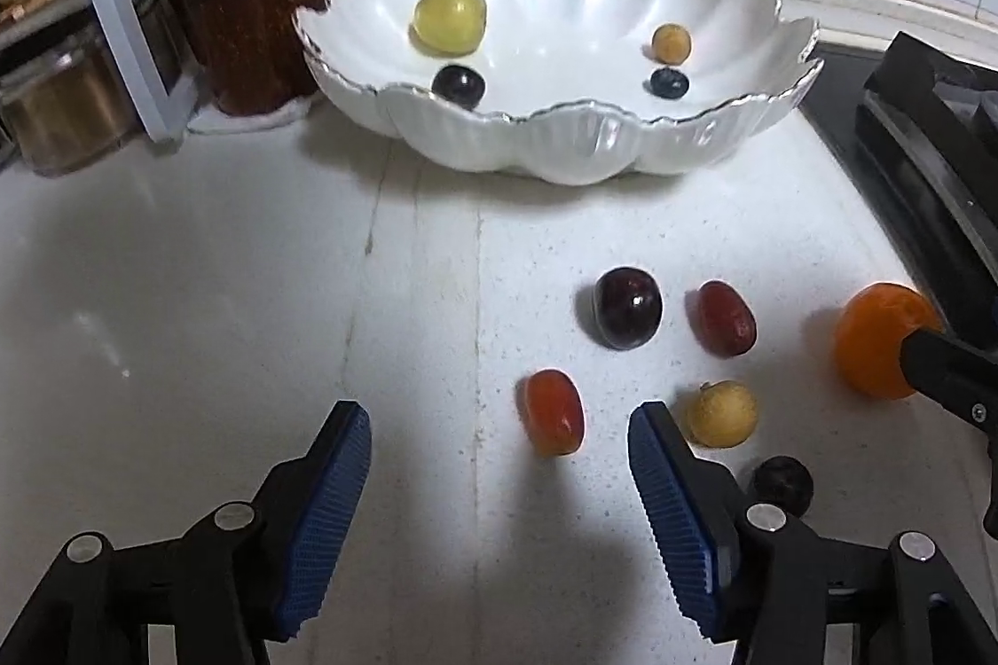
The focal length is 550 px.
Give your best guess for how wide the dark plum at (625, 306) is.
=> 2.5 centimeters
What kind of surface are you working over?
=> It is a pale, smooth countertop with some faint marks on it.
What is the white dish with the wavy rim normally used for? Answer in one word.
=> Serving
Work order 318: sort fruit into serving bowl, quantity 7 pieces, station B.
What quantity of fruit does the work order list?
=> 7 pieces
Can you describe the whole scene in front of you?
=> My open gripper, with blue pads on its black fingers, is over a pale surface with several small round and oval fruits on it, in red, dark purple, yellow and orange. Beyond them is a white bowl with a wavy rim that has a few more fruits in it. There are jars at the upper left and a black object at the right edge.
